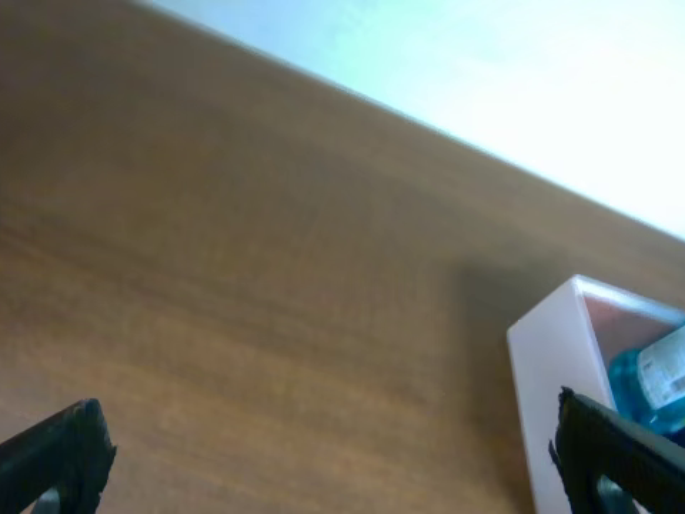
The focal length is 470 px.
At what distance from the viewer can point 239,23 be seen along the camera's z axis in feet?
1.994

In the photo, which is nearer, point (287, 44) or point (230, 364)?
point (230, 364)

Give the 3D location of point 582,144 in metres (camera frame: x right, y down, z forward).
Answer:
(0.329, -0.153, 0.636)

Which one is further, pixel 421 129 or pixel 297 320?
pixel 421 129

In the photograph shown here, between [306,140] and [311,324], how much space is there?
24.7 cm

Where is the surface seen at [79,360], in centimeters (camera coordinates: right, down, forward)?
(-17.2, 6.8, 29.8)

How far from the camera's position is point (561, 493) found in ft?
1.085

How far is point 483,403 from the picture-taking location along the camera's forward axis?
0.391 m

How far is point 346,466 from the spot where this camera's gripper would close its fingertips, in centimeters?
24.7

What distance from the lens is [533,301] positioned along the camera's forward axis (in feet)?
1.629

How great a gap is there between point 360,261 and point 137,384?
0.222m

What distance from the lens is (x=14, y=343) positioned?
0.291m

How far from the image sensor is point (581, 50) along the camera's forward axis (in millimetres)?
555

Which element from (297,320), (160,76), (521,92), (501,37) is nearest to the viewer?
(297,320)

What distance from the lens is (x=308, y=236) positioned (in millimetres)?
442

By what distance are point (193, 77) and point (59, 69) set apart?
0.137 meters

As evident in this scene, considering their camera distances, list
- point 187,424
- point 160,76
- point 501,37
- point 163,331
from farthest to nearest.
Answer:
point 501,37 > point 160,76 > point 163,331 > point 187,424

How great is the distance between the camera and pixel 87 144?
41.7 cm

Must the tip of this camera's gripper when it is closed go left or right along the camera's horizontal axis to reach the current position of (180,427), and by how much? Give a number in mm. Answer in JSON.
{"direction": "left", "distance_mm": 102}

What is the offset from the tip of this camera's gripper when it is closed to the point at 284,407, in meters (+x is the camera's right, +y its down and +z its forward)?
(-0.039, 0.073, 0.232)

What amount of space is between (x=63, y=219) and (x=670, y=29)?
2.135 feet

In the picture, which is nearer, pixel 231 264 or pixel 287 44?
pixel 231 264

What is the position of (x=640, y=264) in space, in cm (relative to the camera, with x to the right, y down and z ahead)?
(40.0, 1.1, 62.4)

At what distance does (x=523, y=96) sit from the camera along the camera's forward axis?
1.988ft

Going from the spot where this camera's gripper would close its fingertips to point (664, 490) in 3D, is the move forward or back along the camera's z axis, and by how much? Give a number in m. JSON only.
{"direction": "back", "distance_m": 0.029}

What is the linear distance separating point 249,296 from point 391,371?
5.18 inches

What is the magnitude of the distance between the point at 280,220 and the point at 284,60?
0.302 metres
